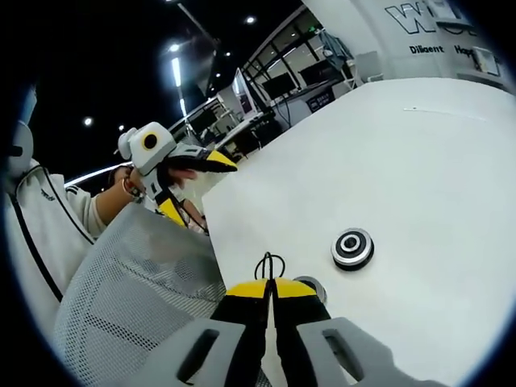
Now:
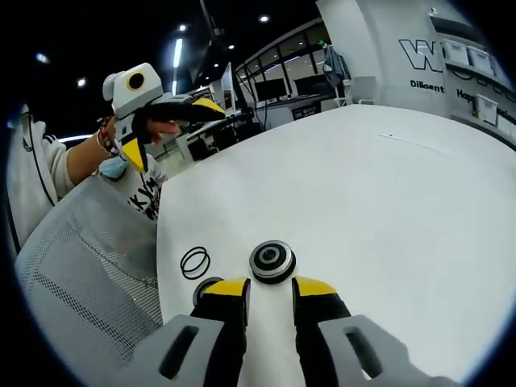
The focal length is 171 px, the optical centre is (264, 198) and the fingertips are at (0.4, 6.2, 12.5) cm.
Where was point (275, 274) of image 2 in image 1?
[359, 261]
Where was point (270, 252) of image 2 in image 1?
[351, 240]
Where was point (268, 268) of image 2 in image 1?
[351, 255]
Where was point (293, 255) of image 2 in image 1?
[371, 242]
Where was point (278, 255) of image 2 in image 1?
[359, 242]
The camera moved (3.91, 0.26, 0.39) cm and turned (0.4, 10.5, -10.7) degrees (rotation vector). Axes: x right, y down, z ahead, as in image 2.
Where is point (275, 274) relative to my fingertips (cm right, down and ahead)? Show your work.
In image 1: (359, 261)
Lens distortion: too large to triangulate
Estimated depth ≈ 13.9 cm
Right of the camera ≈ 1.0 cm
Down from the camera ≈ 6.7 cm
Offset = (right, down, depth) - fingertips = (1.0, 6.7, 13.9) - (0.4, 6.2, 12.5) = (0.6, 0.5, 1.4) cm
Would the fingertips close on that exact spot? maybe
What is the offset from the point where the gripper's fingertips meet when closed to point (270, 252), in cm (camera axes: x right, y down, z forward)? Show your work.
In image 1: (351, 240)
Lens distortion: too large to triangulate
Estimated depth ≈ 15.6 cm
Right of the camera ≈ 0.6 cm
Down from the camera ≈ 5.2 cm
Offset = (right, down, depth) - fingertips = (0.6, 5.2, 15.6) - (0.4, 6.2, 12.5) = (0.2, -1.0, 3.1) cm
Would the fingertips close on that exact spot? no
